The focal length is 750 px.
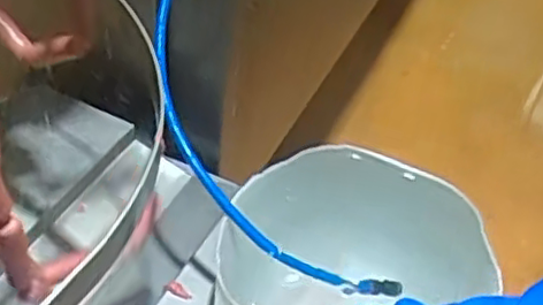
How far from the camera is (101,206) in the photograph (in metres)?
1.067

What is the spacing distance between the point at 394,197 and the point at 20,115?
0.647 m

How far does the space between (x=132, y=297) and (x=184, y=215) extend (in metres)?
0.244

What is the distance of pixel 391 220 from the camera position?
2.982 ft

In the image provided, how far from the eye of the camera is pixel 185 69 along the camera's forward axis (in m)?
1.141

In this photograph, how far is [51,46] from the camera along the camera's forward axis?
753 millimetres

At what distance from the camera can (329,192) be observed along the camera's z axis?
911 mm

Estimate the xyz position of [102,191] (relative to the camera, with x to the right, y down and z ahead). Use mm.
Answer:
(-237, 55, 1072)

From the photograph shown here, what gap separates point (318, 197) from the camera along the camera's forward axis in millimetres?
908

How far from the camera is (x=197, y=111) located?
47.11 inches

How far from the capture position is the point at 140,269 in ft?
3.135

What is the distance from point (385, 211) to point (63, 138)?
1.566 ft

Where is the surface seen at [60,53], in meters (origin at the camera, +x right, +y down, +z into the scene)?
(-0.208, -0.098, 0.742)

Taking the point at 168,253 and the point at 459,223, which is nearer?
the point at 459,223

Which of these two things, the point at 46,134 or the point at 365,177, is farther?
the point at 46,134

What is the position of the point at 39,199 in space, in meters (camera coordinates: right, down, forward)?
(-0.313, 0.063, 1.030)

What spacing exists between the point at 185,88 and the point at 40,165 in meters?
0.250

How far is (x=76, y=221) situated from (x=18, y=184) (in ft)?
0.297

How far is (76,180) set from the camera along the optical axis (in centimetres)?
104.6

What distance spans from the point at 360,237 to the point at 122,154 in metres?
0.382

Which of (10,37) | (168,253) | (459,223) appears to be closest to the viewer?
(10,37)

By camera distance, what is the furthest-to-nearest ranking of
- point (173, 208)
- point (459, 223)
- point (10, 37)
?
1. point (173, 208)
2. point (459, 223)
3. point (10, 37)
